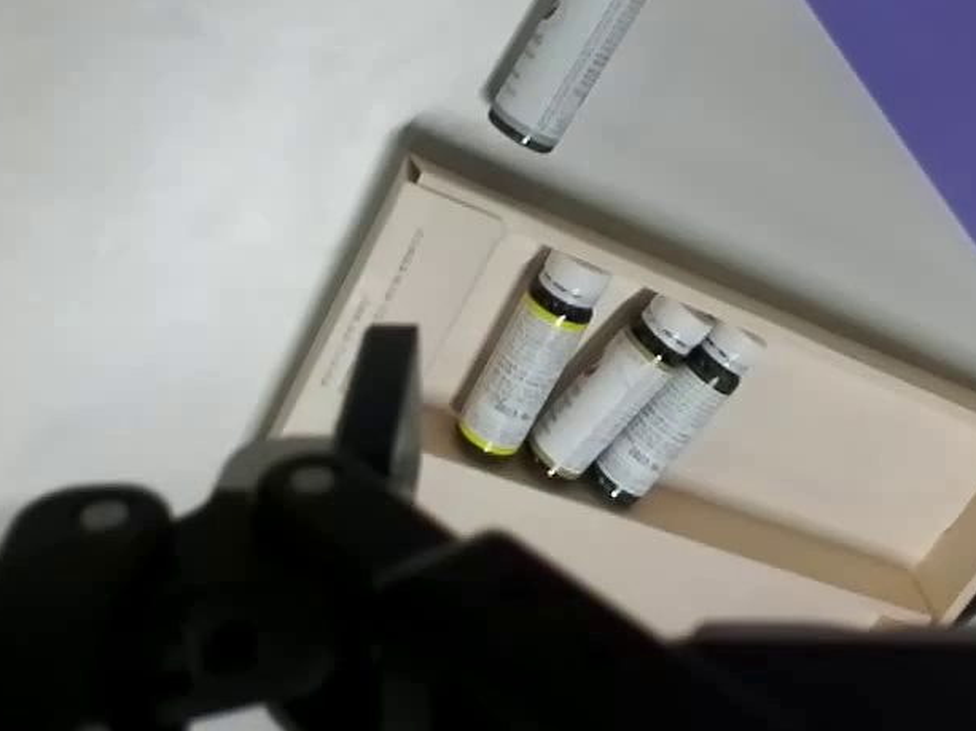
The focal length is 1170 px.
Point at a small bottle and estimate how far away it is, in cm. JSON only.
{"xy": [566, 56], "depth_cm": 34.7}
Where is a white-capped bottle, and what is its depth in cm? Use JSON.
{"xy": [609, 394], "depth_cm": 40.0}
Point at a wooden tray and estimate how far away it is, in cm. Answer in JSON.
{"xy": [835, 513], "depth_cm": 47.3}
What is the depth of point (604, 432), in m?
0.406
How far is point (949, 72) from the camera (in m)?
0.396
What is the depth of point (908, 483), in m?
0.473
